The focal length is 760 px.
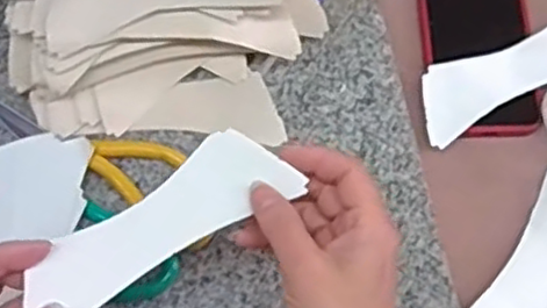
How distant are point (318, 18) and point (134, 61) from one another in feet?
0.430

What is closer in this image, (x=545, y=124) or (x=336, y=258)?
(x=336, y=258)

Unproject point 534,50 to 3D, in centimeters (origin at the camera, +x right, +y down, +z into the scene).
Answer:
(18.9, -7.5, 55.6)

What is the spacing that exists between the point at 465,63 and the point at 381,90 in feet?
0.222

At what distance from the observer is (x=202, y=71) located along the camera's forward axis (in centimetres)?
53.7

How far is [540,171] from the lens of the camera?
21.27 inches

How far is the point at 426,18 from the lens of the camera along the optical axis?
1.886 feet

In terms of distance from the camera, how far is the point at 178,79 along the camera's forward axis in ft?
1.750

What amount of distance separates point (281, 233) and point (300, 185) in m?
0.031

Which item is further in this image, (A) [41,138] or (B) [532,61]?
(B) [532,61]

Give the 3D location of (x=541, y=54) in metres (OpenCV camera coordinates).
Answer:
(0.194, -0.072, 0.555)

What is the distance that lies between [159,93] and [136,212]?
0.454 ft

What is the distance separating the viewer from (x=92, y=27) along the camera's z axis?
0.488 m

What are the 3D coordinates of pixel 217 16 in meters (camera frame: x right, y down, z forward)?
(-0.037, -0.090, 0.499)

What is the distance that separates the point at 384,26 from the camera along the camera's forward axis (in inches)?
22.01

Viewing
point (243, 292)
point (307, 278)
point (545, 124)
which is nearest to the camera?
point (307, 278)

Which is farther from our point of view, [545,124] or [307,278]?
[545,124]

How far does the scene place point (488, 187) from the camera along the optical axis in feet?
1.740

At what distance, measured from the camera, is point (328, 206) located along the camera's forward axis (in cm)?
41.7

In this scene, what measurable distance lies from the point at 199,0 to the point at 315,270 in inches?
8.15

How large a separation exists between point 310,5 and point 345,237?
201 millimetres

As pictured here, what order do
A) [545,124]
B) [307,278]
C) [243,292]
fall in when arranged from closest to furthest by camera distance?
[307,278], [243,292], [545,124]

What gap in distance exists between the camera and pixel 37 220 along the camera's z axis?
482 millimetres
